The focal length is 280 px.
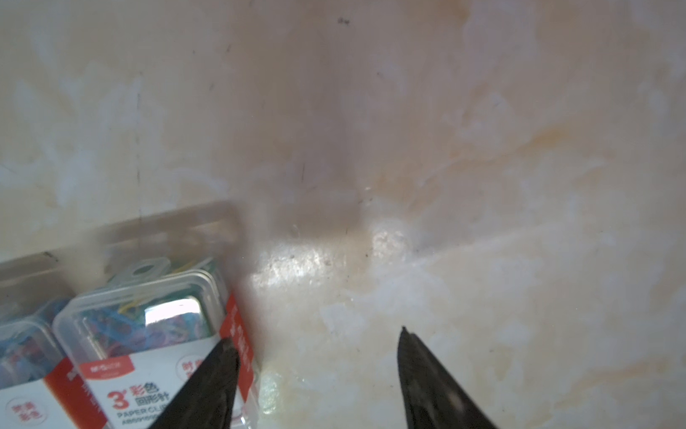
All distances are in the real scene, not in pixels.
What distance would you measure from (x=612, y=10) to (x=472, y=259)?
92 millimetres

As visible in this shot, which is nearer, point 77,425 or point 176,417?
point 176,417

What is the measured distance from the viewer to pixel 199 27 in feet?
0.27

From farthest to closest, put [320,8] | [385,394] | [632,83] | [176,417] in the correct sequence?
[385,394]
[632,83]
[320,8]
[176,417]

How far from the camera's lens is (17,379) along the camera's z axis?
0.09 meters

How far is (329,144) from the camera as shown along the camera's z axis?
10.1cm

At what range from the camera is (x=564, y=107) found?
10.8 cm

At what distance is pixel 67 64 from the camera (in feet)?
0.26

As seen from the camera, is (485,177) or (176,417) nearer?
(176,417)

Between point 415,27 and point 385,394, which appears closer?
point 415,27

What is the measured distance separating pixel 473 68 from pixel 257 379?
153 mm

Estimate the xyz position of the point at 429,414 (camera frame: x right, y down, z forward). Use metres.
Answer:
(0.022, 0.048, 0.080)

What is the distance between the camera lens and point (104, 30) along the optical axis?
78 millimetres

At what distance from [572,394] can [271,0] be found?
0.22m

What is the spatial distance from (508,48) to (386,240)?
0.08 meters

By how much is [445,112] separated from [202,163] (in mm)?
89

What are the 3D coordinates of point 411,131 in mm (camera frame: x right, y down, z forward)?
(24, -28, 103)

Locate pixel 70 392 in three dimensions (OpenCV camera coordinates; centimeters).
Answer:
(-10.0, 6.1, 9.9)

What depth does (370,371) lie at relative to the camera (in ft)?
0.47

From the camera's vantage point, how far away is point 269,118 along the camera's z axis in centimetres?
9.5

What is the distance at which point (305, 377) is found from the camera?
0.14m

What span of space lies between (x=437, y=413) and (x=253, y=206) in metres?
0.08

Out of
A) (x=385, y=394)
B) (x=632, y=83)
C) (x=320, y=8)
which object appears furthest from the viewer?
(x=385, y=394)
